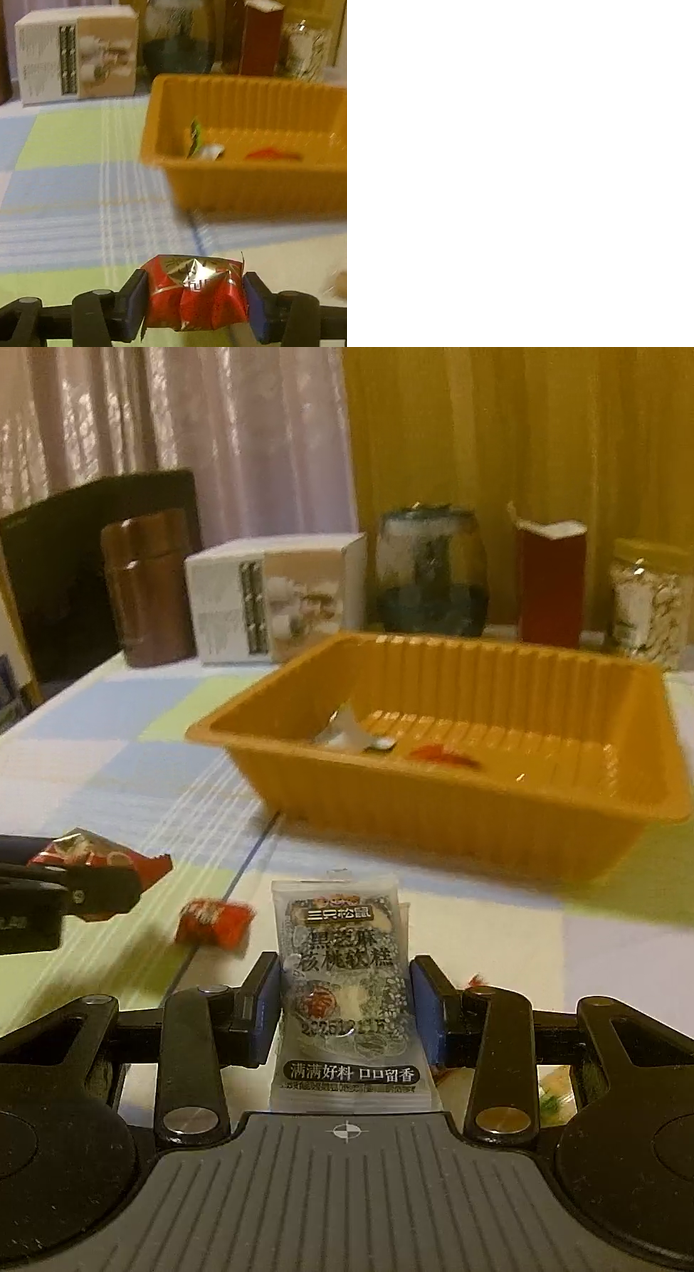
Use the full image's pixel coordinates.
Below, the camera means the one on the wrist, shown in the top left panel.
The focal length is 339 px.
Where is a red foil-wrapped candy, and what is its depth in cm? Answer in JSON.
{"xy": [197, 295], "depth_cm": 13.7}
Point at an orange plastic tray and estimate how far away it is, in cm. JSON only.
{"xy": [278, 186], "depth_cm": 27.9}
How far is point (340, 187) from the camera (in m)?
0.28
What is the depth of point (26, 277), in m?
0.23
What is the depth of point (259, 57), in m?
0.56
